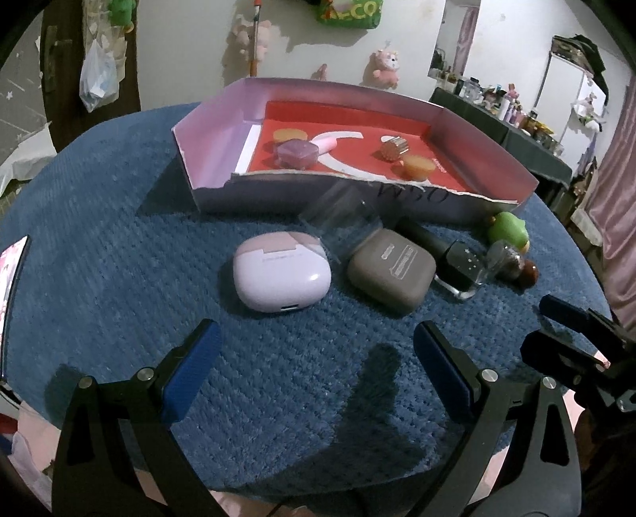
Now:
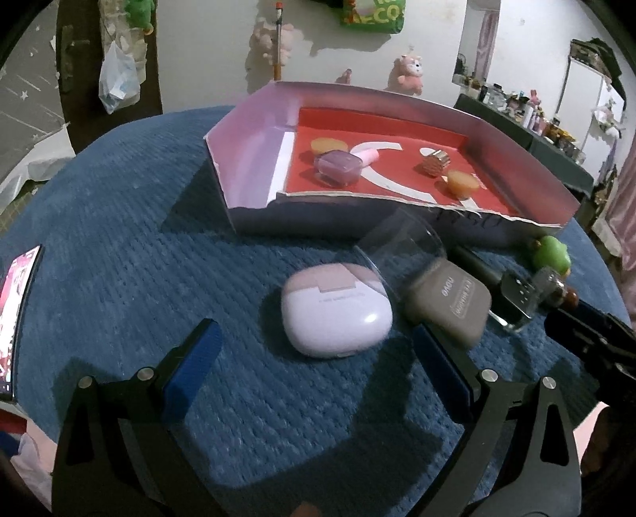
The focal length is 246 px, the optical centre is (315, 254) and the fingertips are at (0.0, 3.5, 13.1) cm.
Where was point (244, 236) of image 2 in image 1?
[207, 214]
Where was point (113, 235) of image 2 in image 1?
[94, 222]
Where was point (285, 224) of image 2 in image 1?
[243, 202]
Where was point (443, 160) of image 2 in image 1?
[401, 145]
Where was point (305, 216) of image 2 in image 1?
[260, 194]
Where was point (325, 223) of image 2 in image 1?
[279, 200]
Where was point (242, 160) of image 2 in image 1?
[211, 152]
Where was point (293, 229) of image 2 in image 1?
[251, 207]
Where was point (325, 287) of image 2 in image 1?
[269, 249]
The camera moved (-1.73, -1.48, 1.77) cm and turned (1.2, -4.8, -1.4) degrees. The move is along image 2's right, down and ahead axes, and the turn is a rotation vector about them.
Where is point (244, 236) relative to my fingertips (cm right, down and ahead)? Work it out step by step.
In image 1: (207, 214)
Lens distortion: too large to triangulate
Depth ≈ 15.7 cm
Right of the camera ≈ -4.7 cm
Down from the camera ≈ -1.2 cm
From the fingertips = (right, down, depth) - fingertips = (-4.7, -1.2, 15.7) - (0.0, 3.5, 13.1) = (-4.7, -4.7, 2.6) cm
If I closed now, would that point be between the fingertips? no
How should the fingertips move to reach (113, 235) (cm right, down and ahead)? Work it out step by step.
In image 1: (94, 222)
Lens distortion: too large to triangulate
Depth ≈ 14.9 cm
Right of the camera ≈ -16.5 cm
Down from the camera ≈ -1.5 cm
From the fingertips = (right, down, depth) - fingertips = (-16.5, -1.5, 14.9) - (0.0, 3.5, 13.1) = (-16.5, -5.0, 1.8) cm
If I closed now, would that point be between the fingertips? no
